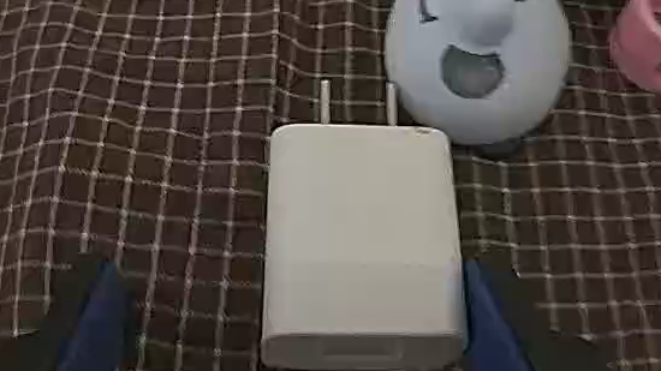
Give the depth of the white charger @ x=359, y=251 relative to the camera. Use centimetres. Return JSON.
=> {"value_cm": 11.3}
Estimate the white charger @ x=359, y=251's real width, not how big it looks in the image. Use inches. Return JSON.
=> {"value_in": 1.2}
